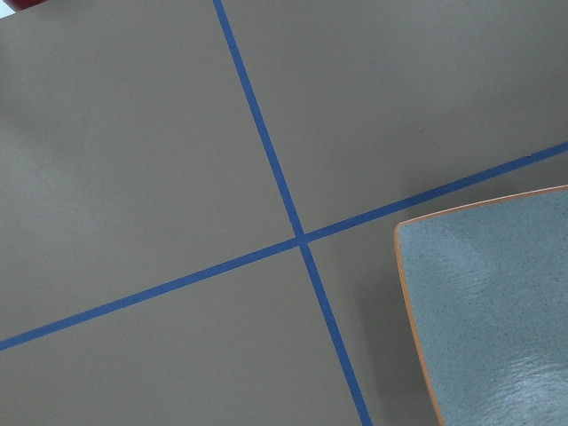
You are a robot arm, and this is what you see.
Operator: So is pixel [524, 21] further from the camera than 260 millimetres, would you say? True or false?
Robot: true
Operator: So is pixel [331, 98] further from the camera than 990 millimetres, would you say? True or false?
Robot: false
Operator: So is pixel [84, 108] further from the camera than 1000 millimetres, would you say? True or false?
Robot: false
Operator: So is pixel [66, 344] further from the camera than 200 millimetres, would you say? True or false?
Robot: true
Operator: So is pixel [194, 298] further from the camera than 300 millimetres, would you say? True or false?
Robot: true
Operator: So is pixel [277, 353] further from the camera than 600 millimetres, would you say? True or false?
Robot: false
